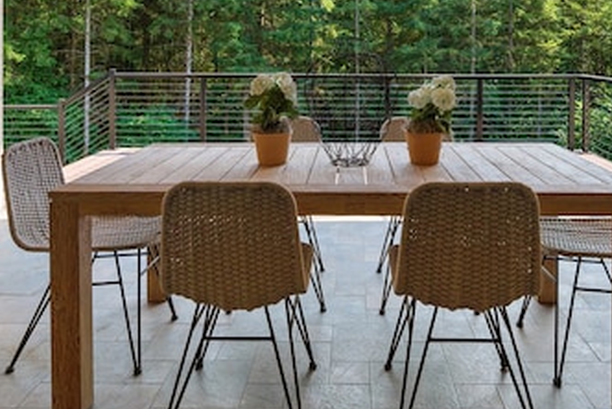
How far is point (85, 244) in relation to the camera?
8.55 ft

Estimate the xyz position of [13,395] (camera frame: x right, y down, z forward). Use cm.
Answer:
(-91, 60, 276)

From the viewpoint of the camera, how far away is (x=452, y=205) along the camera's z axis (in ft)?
7.16

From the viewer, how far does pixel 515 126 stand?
8753 mm

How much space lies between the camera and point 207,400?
8.82 ft

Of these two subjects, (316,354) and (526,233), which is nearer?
(526,233)

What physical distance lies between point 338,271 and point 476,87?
4.04 metres

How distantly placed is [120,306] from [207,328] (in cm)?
133

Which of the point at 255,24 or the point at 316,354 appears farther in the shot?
the point at 255,24

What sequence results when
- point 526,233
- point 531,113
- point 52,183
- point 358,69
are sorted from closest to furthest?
point 526,233 < point 52,183 < point 531,113 < point 358,69

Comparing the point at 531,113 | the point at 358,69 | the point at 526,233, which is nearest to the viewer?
the point at 526,233

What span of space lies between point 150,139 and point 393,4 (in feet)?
14.9

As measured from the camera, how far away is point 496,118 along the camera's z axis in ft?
31.2

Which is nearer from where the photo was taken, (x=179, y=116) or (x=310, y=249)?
(x=310, y=249)

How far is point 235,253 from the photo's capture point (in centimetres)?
227

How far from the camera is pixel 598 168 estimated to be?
115 inches

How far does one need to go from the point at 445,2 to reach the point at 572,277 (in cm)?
1040

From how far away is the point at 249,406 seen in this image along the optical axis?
264cm

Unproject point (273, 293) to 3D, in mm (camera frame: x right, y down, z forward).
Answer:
(-84, 237, 2305)

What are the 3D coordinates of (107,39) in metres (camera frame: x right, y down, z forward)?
(-3.17, -2.65, 13.89)

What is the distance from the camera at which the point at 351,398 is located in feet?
8.81

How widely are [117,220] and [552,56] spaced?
12.0 meters

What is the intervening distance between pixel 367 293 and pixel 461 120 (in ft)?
16.9
